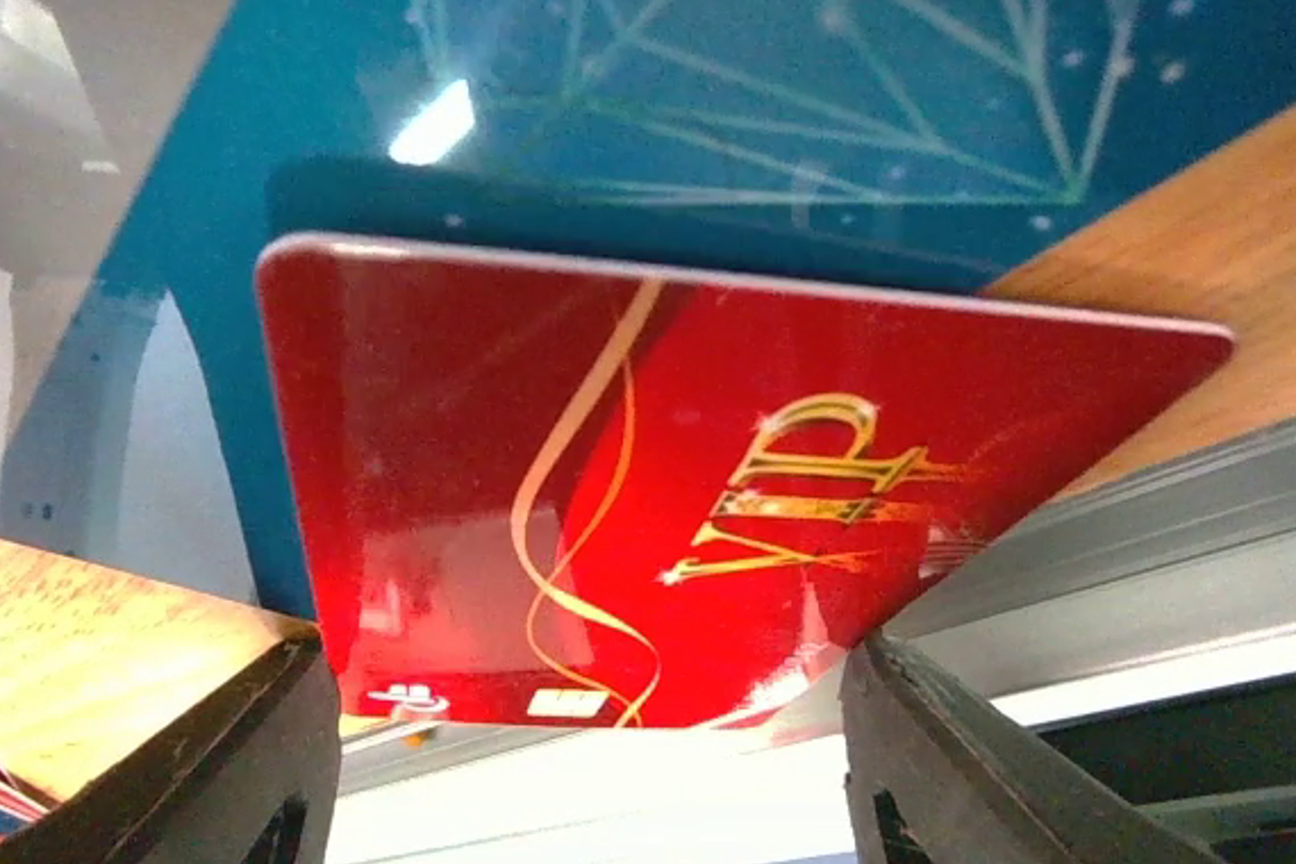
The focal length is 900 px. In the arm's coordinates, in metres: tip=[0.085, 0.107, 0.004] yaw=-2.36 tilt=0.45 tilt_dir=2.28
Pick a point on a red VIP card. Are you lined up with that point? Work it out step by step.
Red VIP card: pixel (603, 492)
Spot straight below the gripper: (590, 677)
Error right in the picture ~ 0.001 m
Error up in the picture ~ 0.038 m
Picture right, in the arm's axes = (cos(yaw), sin(yaw)) = (cos(-2.36), sin(-2.36)) = (-0.710, -0.704)
Picture up, in the arm's axes = (-sin(yaw), cos(yaw)) = (0.704, -0.710)
Move = error right * picture right + error up * picture up = 0.001 * (-0.710, -0.704) + 0.038 * (0.704, -0.710) = (0.026, -0.028) m
Target = tip + move = (0.085, 0.107) + (0.026, -0.028) = (0.111, 0.079) m
Length of the move = sqrt(0.026**2 + (-0.028)**2) = 0.038 m
Lined up (within 0.02 m)? 0.038 >= 0.02, so no
